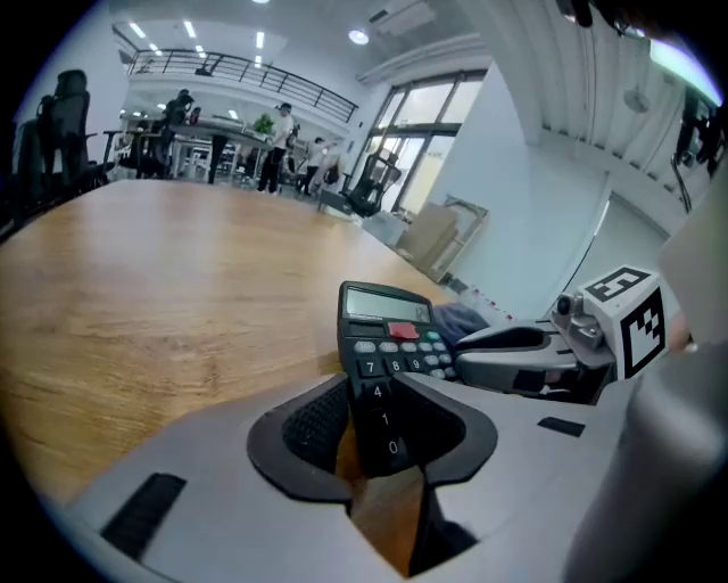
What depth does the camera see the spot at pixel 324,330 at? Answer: Maybe 166 millimetres.
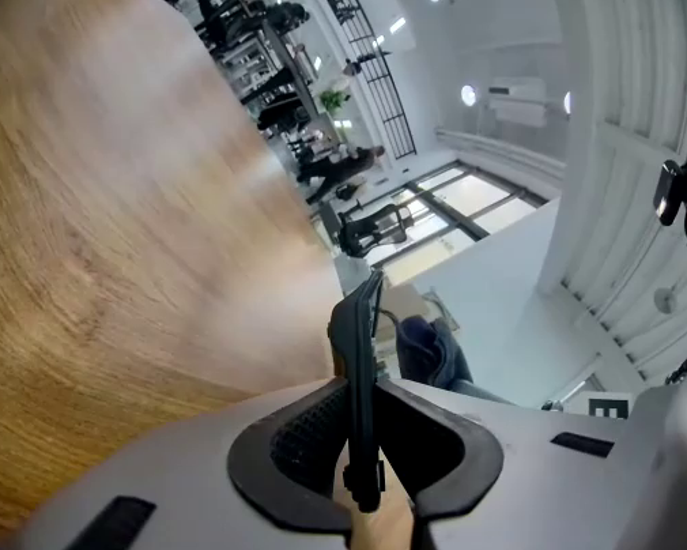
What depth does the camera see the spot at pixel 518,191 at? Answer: Maybe 3540 millimetres.
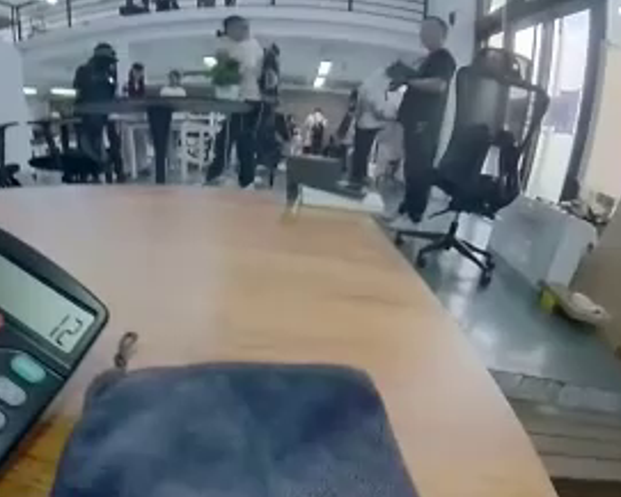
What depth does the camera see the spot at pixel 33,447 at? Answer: Maybe 103 millimetres.
